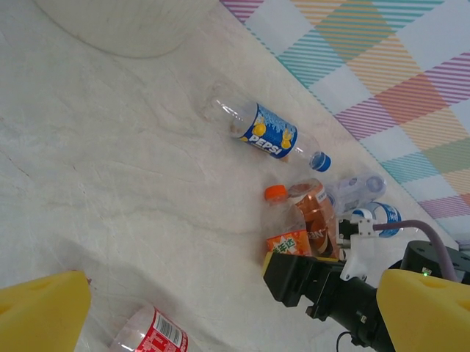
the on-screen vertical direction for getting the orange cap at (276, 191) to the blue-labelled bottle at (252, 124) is up
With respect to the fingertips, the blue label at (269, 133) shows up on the right side of the frame.
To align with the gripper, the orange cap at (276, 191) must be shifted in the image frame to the left.
